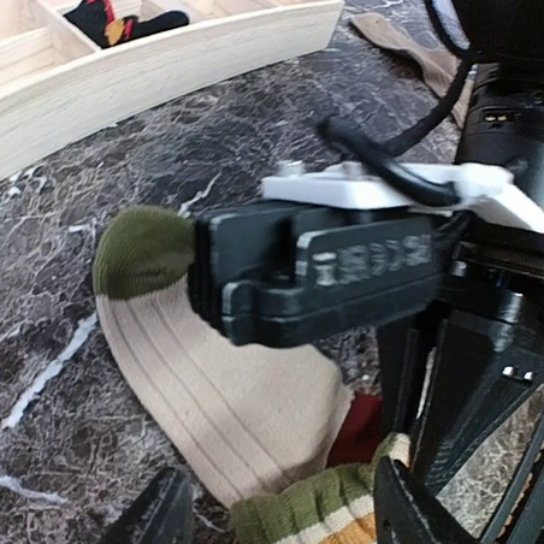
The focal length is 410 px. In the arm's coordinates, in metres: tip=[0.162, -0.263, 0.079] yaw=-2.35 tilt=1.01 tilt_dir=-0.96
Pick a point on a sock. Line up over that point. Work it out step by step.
Sock: at (253, 414)
Where the gripper would land: (235, 490)
Error right in the image ≈ 0.007 m
Error up in the image ≈ 0.032 m
Image right, in the arm's axes = (cos(yaw), sin(yaw)) = (cos(-2.35), sin(-2.35)) = (-0.703, -0.711)
Image up, in the arm's axes = (-sin(yaw), cos(yaw)) = (0.711, -0.703)
Move = error right · image right + error up · image up = 0.007 · (-0.703, -0.711) + 0.032 · (0.711, -0.703) = (0.018, -0.027) m
Goal = tip + move = (0.162, -0.263) + (0.018, -0.027) = (0.180, -0.290) m
Length of the move = √(0.018² + (-0.027)²) = 0.032 m
Lined up before the move (within 0.02 m)? 0.032 ≥ 0.02, so no
